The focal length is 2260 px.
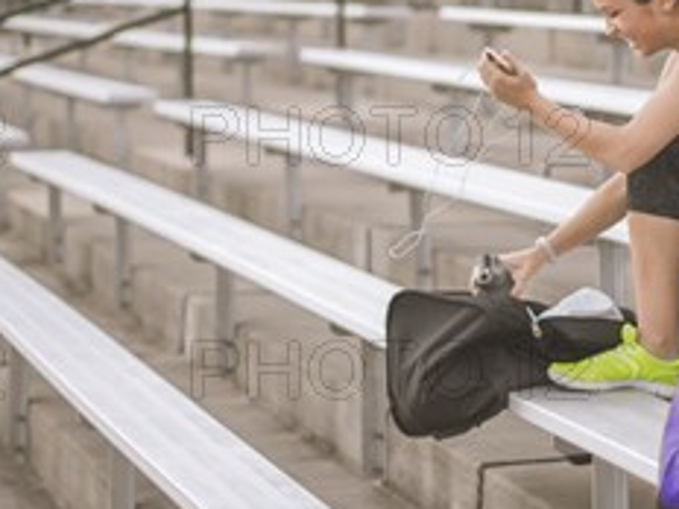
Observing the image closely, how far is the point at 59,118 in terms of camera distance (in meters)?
10.2

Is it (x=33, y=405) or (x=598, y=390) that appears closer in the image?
(x=598, y=390)

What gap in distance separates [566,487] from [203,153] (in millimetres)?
3791

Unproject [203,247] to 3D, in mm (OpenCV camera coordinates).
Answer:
(-330, -18, 5507)

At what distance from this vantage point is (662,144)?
3642 mm

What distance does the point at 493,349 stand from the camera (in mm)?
3653

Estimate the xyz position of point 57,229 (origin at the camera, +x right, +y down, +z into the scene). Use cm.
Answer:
(-94, -8, 761)

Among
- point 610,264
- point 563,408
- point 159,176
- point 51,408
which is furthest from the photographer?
point 159,176

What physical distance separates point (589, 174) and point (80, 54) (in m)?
6.31

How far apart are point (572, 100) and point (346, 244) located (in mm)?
755

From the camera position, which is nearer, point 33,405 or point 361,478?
point 361,478

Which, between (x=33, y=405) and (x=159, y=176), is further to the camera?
(x=159, y=176)

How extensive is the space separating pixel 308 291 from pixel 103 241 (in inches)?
104

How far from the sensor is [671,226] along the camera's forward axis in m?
3.72

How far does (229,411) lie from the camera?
545 centimetres

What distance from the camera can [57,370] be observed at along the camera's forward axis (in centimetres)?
489

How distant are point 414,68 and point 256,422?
2.19 m

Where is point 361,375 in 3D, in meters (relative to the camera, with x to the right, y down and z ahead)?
(0.05, 0.25, 4.72)

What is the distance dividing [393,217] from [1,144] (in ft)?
7.26

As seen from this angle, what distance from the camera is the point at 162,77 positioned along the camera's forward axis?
11.6 metres

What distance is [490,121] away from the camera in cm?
793

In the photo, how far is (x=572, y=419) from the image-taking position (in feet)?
11.2

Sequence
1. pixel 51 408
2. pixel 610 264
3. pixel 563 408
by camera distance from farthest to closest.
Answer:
pixel 51 408, pixel 610 264, pixel 563 408
